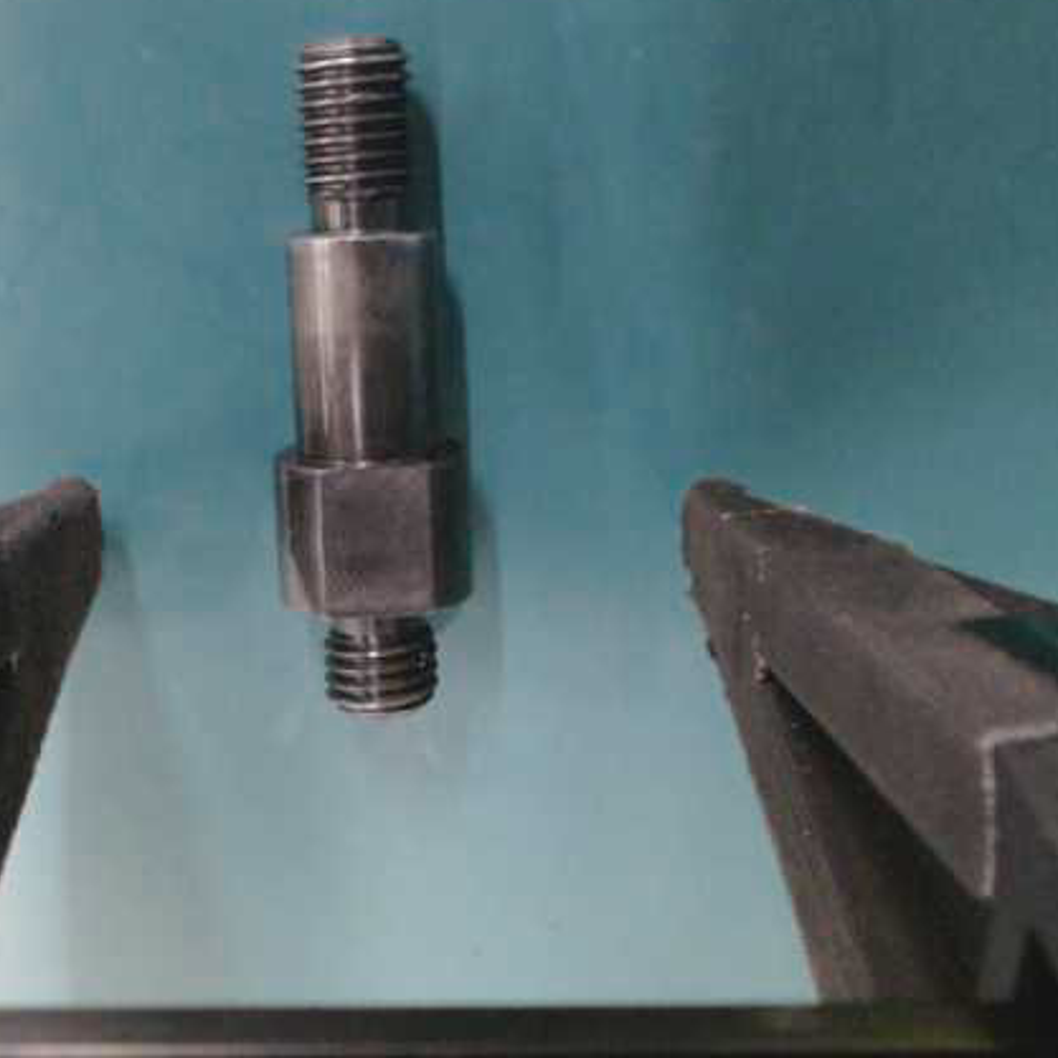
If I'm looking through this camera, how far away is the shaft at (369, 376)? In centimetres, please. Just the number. 15.6
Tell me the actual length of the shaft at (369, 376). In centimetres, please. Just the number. 6.4
